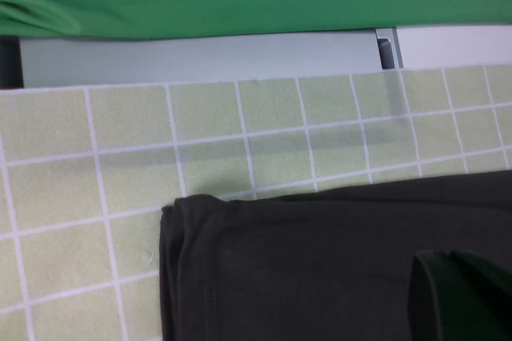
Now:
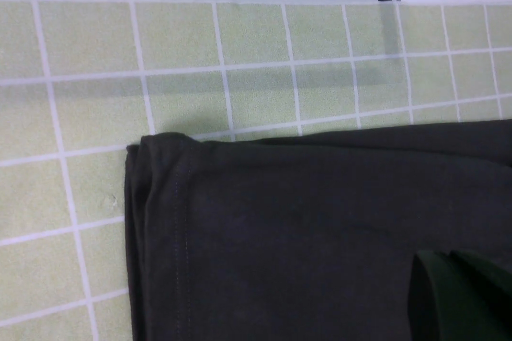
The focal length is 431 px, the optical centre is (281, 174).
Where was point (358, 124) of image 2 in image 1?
[370, 179]
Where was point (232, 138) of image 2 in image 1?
[254, 196]
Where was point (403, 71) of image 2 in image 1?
[409, 129]
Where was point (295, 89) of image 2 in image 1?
[310, 150]
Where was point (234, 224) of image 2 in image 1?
[257, 276]
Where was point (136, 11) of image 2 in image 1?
[170, 91]
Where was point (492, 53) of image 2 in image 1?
[494, 108]
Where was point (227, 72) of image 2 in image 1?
[249, 139]
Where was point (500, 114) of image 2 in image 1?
[507, 165]
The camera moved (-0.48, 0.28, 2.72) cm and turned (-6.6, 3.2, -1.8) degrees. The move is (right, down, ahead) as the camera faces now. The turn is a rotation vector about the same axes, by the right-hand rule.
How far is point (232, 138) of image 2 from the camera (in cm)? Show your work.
Same point in image 1: (254, 196)
Lens distortion: small
Without the rotation = (254, 196) rotated by (6.6, -3.2, 1.8) degrees = (230, 145)
Shift in y = 145 − 138 = 7 px, too small to triangulate
Estimated depth ≈ 26.1 cm
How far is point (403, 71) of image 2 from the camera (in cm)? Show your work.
Same point in image 1: (409, 129)
Lens distortion: small
Without the rotation = (409, 129) rotated by (6.6, -3.2, 1.8) degrees = (387, 83)
Shift in x = 387 − 403 = -16 px
Pixels from centre = 387 − 281 = 106 px
Depth = (focal length × move right − pixels from centre × move ahead) ÷ shift = (431 × (-0.48) − 106 × 2.72) ÷ (-16) = (-206.88 − 288.32) ÷ (-16) = -495.2 ÷ (-16) = 30.9 cm
